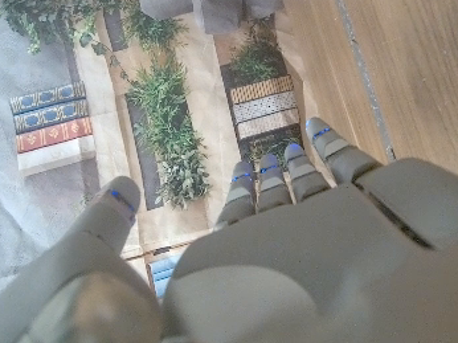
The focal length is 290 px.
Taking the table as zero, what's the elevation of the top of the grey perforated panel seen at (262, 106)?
About 0.15 m.
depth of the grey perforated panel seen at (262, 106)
About 0.56 m.
